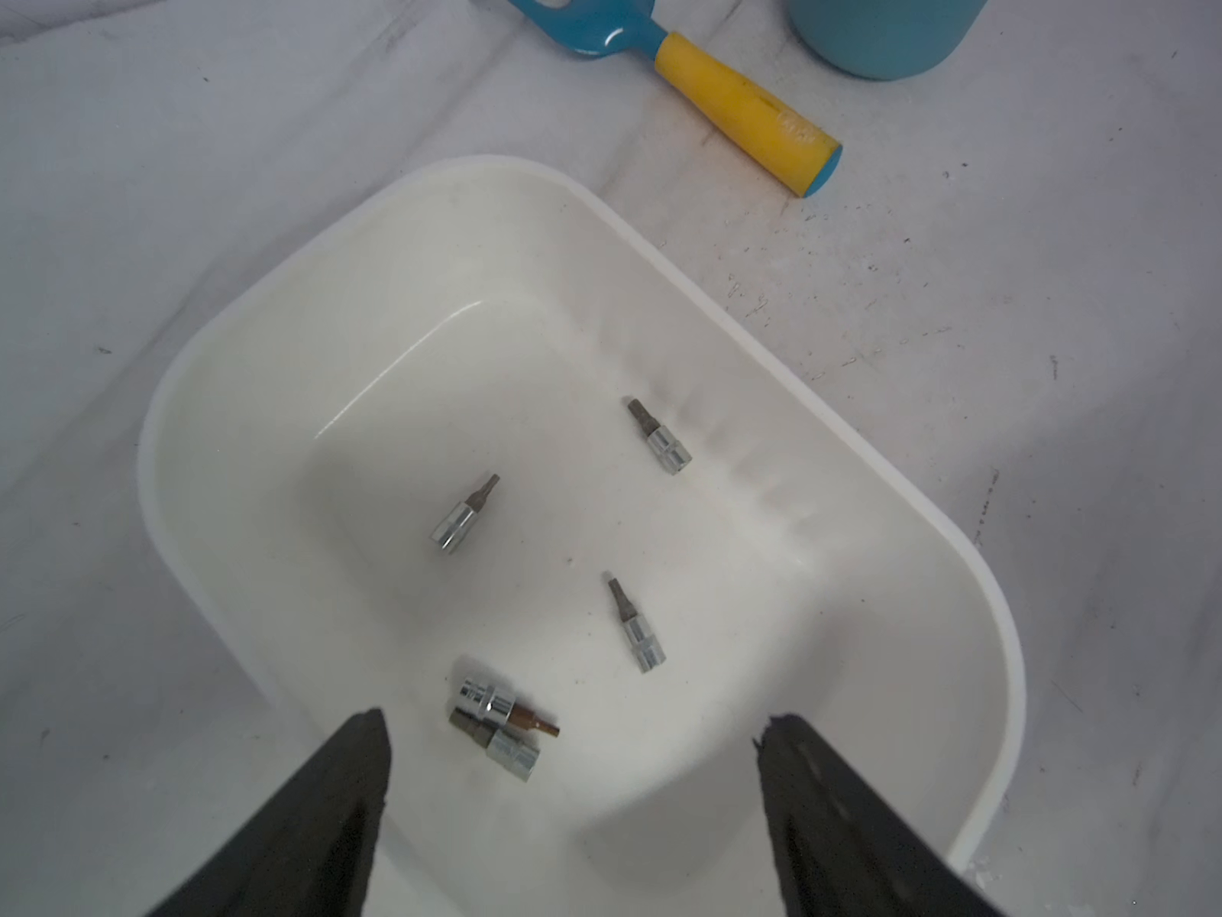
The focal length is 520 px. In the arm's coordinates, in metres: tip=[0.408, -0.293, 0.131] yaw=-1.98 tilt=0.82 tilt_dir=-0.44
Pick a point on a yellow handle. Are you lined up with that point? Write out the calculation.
Yellow handle: at (784, 141)
Where the gripper would land if lowered straight down: (570, 697)
Gap right in the image ≈ 0.099 m
Gap up in the image ≈ 0.227 m
Image right, in the arm's axes = (cos(yaw), sin(yaw)) = (cos(-1.98), sin(-1.98)) = (-0.398, -0.917)
Image up, in the arm's axes = (-sin(yaw), cos(yaw)) = (0.917, -0.398)
Move = gap right · image right + gap up · image up = 0.099 · (-0.398, -0.917) + 0.227 · (0.917, -0.398) = (0.169, -0.181) m
Target = tip + move = (0.408, -0.293) + (0.169, -0.181) = (0.577, -0.474) m
Distance to move = √(0.169² + (-0.181)²) = 0.248 m
Lined up (within 0.02 m)? 0.248 ≥ 0.02, so no
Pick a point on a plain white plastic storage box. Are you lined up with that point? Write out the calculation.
Plain white plastic storage box: at (443, 348)
Where the gripper would land if lowered straight down: (570, 697)
Gap right in the image ≈ -0.056 m
Gap up in the image ≈ 0.130 m
Image right, in the arm's axes = (cos(yaw), sin(yaw)) = (cos(-1.98), sin(-1.98)) = (-0.398, -0.917)
Image up, in the arm's axes = (-sin(yaw), cos(yaw)) = (0.917, -0.398)
Move = gap right · image right + gap up · image up = -0.056 · (-0.398, -0.917) + 0.130 · (0.917, -0.398) = (0.141, 0.000) m
Target = tip + move = (0.408, -0.293) + (0.141, 0.000) = (0.549, -0.293) m
Distance to move = √(0.141² + 0.000²) = 0.141 m
Lined up (within 0.02 m)? 0.141 ≥ 0.02, so no
